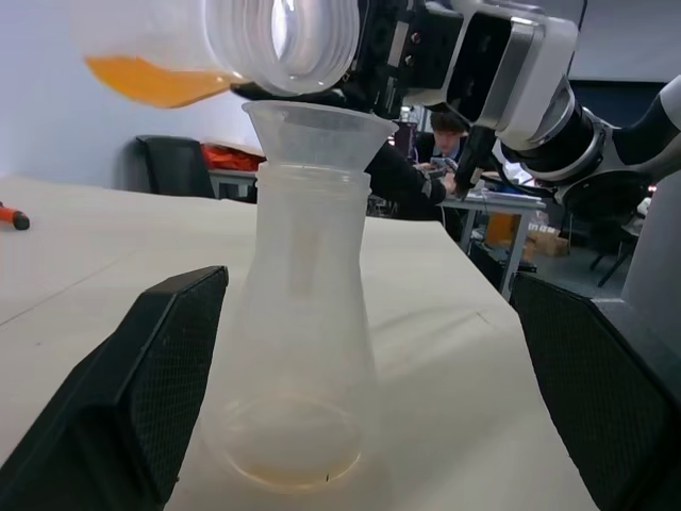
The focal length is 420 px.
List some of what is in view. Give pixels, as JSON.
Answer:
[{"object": "clear funnel", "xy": [319, 128]}, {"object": "clear bottle", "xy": [304, 351]}, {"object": "person", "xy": [447, 132]}, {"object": "thin orange ring", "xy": [287, 468]}]

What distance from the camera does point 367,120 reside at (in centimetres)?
13.2

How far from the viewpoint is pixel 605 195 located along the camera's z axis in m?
0.34

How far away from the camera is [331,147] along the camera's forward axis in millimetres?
134

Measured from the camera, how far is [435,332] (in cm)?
37.0

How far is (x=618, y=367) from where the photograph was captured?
2.53 inches

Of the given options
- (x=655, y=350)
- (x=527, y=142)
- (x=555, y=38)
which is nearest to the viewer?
(x=655, y=350)

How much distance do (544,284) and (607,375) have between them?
0.080 ft

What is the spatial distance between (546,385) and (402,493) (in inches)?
5.89

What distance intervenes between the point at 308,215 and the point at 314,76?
0.195ft

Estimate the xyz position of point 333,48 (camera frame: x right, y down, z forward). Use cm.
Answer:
(-0.2, -7.9, 15.8)

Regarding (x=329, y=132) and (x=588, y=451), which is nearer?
(x=588, y=451)

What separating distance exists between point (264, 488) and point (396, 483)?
66 mm

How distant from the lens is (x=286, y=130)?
131mm

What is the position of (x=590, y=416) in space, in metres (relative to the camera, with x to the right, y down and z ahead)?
(0.043, 0.027, 0.070)

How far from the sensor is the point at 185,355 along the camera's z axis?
7.3cm

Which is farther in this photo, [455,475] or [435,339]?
[435,339]

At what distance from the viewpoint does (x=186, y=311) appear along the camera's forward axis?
7.4 centimetres
